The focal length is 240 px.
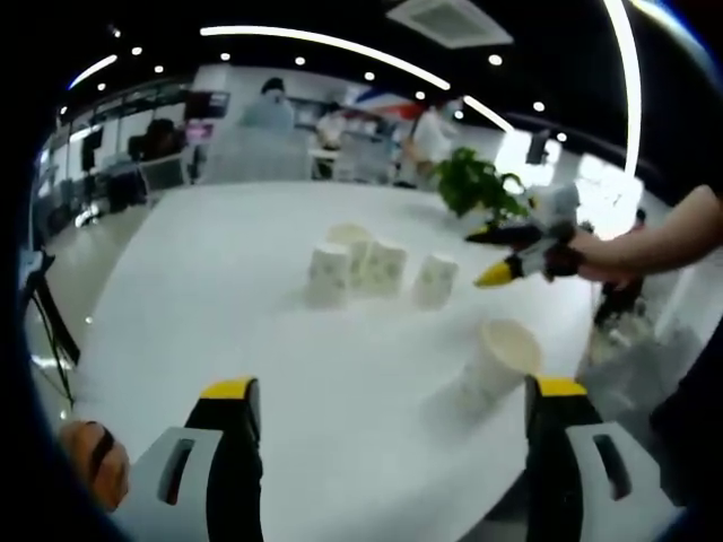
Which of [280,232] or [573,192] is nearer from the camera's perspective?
[573,192]

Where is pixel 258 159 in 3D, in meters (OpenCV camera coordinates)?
(-0.575, -0.527, 0.874)

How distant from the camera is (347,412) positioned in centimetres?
20.8

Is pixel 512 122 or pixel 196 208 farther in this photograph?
pixel 512 122

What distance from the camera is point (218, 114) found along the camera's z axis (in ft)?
5.770

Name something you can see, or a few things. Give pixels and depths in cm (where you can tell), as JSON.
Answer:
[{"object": "single cup", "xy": [499, 364], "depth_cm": 18.5}, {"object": "tripod", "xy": [40, 311]}, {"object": "white table", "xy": [226, 294], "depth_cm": 30.0}, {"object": "potted green plant", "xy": [477, 183], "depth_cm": 70.4}]

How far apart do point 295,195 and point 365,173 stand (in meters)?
1.918

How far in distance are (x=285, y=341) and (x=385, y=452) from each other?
0.559 ft

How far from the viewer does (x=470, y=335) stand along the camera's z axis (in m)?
0.353

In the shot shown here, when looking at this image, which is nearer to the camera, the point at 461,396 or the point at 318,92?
the point at 461,396

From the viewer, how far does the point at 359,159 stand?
253.5 cm

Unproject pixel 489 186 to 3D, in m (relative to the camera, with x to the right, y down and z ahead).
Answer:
(0.348, -0.305, 0.718)

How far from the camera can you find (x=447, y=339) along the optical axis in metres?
0.335

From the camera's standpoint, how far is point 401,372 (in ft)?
0.881

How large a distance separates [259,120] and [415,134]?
141.8cm

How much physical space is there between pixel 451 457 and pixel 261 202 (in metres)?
0.792

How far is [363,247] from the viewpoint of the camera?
1.166 ft

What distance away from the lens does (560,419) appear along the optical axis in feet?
0.205
